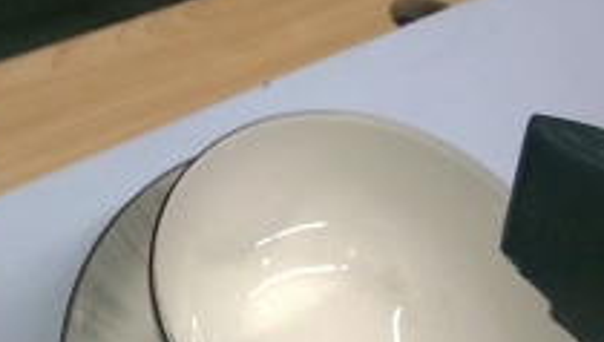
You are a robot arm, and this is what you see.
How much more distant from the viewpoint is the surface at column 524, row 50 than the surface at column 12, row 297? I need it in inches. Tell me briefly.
6.5 inches.
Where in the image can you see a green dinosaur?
This image doesn't seem to have a green dinosaur in it.
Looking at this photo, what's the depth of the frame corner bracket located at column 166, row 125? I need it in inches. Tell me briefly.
I can't spot any frame corner bracket.
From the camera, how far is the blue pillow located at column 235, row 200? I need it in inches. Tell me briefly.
This photo doesn't show any blue pillow.
